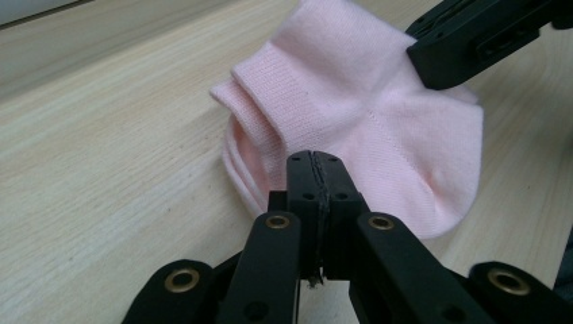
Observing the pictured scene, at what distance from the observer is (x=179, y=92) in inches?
5.45

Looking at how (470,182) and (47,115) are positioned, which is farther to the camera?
(47,115)

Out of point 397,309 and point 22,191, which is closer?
point 397,309

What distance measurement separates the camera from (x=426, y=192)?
9.6 centimetres

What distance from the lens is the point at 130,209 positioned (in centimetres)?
10.7

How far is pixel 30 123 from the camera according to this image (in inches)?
4.61

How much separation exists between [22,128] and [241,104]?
0.094 meters

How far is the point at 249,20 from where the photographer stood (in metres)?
0.175

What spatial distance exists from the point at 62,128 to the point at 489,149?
8.16 inches

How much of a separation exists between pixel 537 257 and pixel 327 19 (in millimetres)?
138

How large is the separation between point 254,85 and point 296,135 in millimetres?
20

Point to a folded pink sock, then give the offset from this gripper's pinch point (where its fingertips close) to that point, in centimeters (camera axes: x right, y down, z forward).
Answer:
(352, 127), offset (1.2, -1.8, -1.2)

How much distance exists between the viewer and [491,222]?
0.135 metres

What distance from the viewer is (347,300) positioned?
4.01 inches

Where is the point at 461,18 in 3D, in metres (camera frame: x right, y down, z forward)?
(0.061, -0.050, 0.100)

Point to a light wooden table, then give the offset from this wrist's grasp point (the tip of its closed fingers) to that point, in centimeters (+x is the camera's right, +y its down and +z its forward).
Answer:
(102, 188), offset (-7.9, 0.3, -0.4)

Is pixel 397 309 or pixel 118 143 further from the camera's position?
pixel 118 143

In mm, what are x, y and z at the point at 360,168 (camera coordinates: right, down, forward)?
(25, 2, 98)

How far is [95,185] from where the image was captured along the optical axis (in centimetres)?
10.9
